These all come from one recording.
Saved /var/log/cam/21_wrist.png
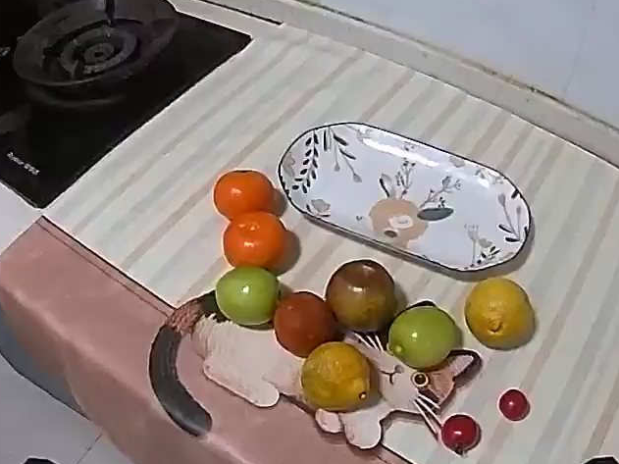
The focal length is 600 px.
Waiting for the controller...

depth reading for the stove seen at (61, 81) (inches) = 28.1
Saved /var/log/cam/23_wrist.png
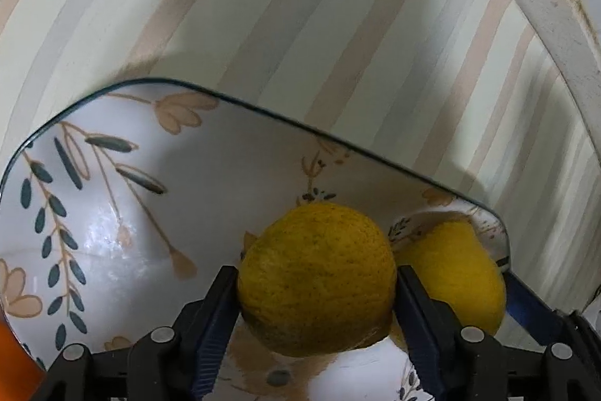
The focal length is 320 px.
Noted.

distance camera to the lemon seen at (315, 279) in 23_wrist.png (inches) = 3.7
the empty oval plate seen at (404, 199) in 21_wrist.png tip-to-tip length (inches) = 11.3
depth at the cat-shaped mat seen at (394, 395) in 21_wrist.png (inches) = 20.9
